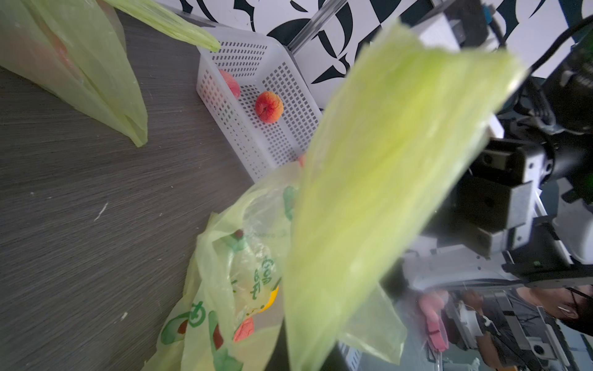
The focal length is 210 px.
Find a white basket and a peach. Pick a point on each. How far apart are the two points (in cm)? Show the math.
White basket: pixel (252, 56), depth ≈ 46.6 cm
Peach: pixel (268, 103), depth ≈ 47.4 cm
Gap in the image plane ≈ 10.4 cm
Depth gap = 47.4 - 46.6 = 0.8 cm
Total distance = √(gap in the image plane² + depth gap²) = √(10.4² + 0.8²) = 10.4 cm
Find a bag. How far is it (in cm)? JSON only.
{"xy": [62, 41], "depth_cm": 18.7}
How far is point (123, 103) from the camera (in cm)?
25.2
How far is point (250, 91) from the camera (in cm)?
51.5
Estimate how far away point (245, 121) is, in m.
0.33
